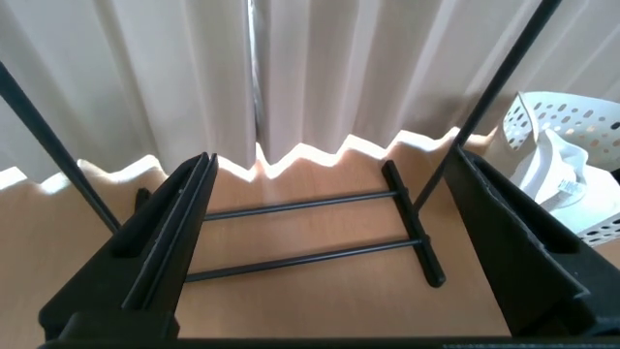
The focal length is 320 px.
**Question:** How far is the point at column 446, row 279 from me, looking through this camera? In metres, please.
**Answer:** 0.813 m.

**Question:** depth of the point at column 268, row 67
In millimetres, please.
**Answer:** 719 mm.

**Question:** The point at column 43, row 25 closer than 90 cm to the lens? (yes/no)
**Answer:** Yes.

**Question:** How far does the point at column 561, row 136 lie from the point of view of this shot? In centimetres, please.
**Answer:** 92.3 cm.

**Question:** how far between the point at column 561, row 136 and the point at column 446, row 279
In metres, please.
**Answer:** 0.556 m.

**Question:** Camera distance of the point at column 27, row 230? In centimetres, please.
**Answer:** 84.3 cm.

